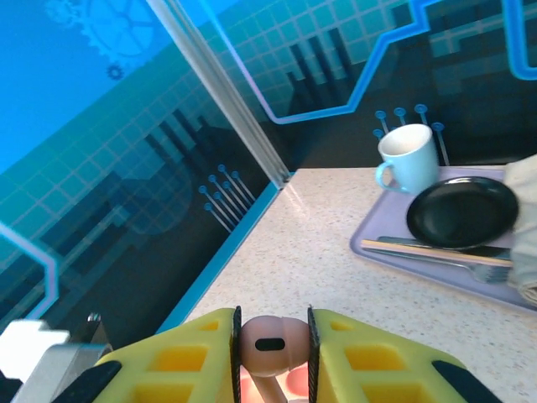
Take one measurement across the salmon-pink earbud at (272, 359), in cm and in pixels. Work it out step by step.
Real span ≈ 1.6 cm
Opposite edges: (242, 359), (306, 359)
Span in pixels = 306 − 242 = 64 px
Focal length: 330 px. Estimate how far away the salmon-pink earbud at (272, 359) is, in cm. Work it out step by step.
Distance = focal length × real span / span in pixels = 330 × 1.6 / 64 = 8.2 cm
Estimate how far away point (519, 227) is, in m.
0.425
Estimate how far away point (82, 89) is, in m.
0.591
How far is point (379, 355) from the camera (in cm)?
7.0
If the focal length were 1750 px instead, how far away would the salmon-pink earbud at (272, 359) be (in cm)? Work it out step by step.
Distance = focal length × real span / span in pixels = 1750 × 1.6 / 64 = 43.8 cm
